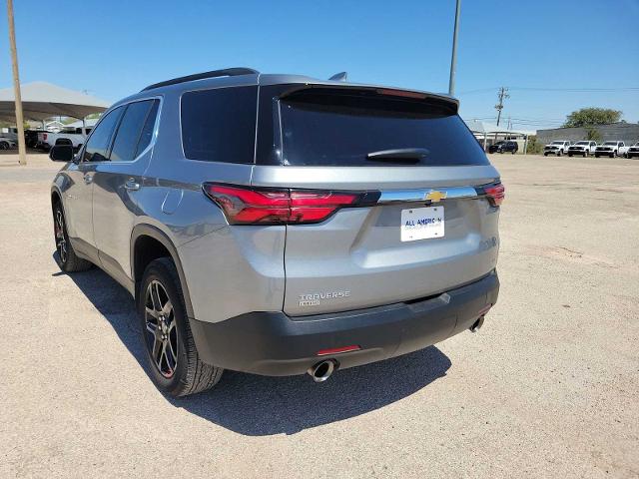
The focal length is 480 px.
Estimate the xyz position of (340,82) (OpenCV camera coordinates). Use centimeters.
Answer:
(11, -78, 238)

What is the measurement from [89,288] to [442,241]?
3744 millimetres

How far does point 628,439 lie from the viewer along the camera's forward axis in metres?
2.59

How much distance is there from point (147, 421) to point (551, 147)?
6260 centimetres

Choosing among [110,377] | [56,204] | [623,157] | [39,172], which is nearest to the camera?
[110,377]

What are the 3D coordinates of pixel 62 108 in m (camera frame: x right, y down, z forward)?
(-21.49, -10.98, 40.31)

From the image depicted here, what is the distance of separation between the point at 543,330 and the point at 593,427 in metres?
1.43

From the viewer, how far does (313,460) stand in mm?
2361

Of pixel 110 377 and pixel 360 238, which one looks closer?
pixel 360 238

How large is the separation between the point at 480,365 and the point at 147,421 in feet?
7.30

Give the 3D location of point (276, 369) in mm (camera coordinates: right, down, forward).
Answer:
(-200, 601, 2225)

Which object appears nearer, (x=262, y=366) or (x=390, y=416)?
(x=262, y=366)

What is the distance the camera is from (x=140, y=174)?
3.04 m

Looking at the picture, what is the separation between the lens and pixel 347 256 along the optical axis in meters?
2.22

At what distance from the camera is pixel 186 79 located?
3172 mm

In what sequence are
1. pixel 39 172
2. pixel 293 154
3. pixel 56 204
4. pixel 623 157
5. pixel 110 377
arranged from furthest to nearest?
1. pixel 623 157
2. pixel 39 172
3. pixel 56 204
4. pixel 110 377
5. pixel 293 154

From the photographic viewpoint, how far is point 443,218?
2.59 meters

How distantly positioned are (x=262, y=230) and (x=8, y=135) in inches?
2000

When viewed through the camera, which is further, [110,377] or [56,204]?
[56,204]

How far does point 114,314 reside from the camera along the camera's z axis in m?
4.15

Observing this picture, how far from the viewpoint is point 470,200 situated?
274 cm

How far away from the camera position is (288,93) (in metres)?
2.28

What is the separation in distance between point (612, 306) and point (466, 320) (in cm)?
270
